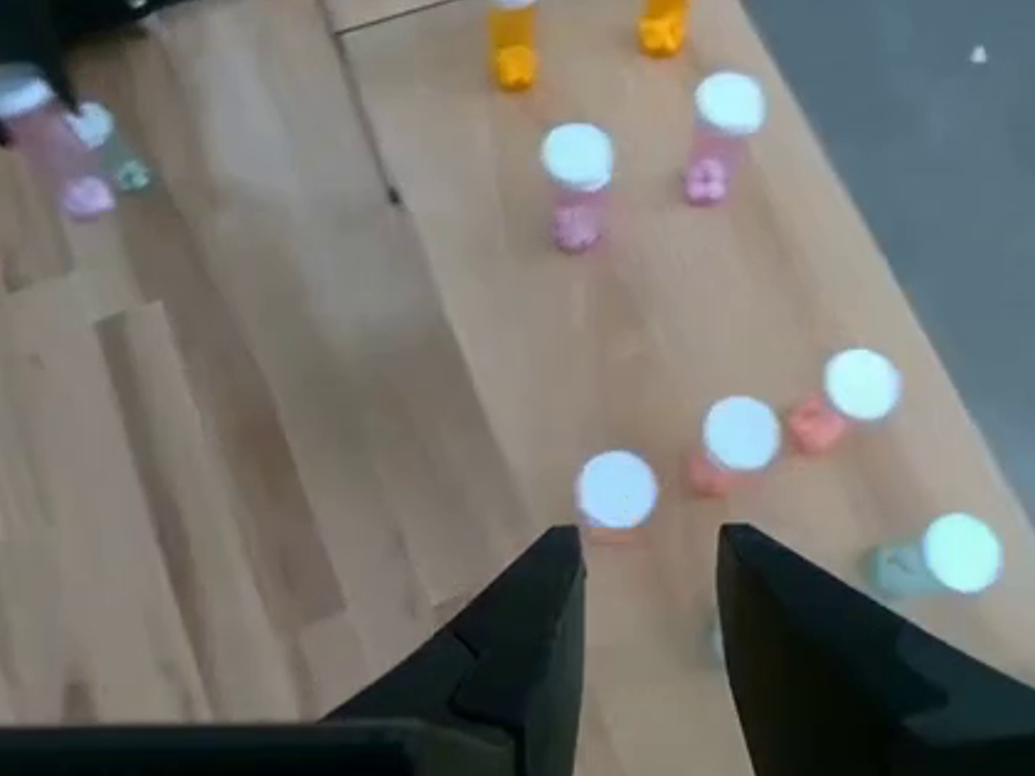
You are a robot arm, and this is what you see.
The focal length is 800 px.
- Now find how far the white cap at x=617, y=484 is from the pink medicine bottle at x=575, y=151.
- about 130 millimetres
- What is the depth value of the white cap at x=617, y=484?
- about 268 millimetres
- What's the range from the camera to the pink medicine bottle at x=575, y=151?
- about 304 millimetres
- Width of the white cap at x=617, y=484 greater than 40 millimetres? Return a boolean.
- false
